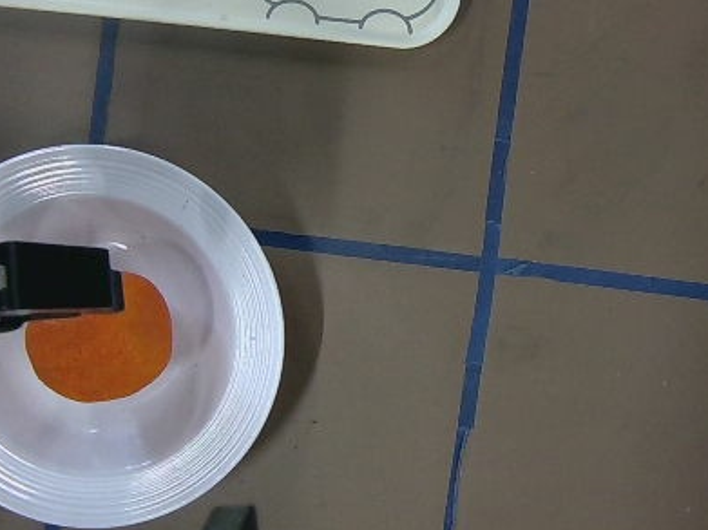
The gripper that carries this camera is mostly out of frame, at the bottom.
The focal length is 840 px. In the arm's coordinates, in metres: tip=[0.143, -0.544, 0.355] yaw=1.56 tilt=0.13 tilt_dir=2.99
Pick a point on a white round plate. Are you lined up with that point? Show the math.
White round plate: pixel (67, 462)
Where the gripper would land: (459, 323)
Error right in the picture ≈ -0.232 m
Error up in the picture ≈ -0.074 m
Picture right, in the arm's axes = (cos(yaw), sin(yaw)) = (cos(1.56), sin(1.56)) = (0.011, 1.000)
Picture up, in the arm's axes = (-sin(yaw), cos(yaw)) = (-1.000, 0.011)
Move = error right × picture right + error up × picture up = -0.232 × (0.011, 1.000) + (-0.074) × (-1.000, 0.011) = (0.071, -0.233) m
New position = tip + move = (0.143, -0.544) + (0.071, -0.233) = (0.214, -0.777) m
Distance to move = √(0.071² + (-0.233)²) = 0.244 m
Lined up (within 0.02 m)? 0.244 ≥ 0.02, so no
